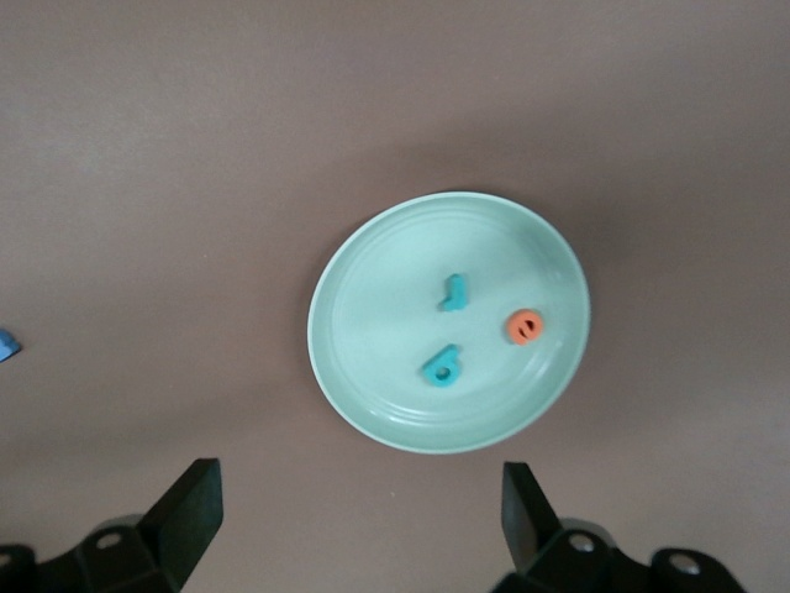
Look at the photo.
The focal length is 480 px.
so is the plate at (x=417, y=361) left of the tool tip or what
Nope.
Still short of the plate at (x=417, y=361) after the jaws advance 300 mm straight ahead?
Nope.
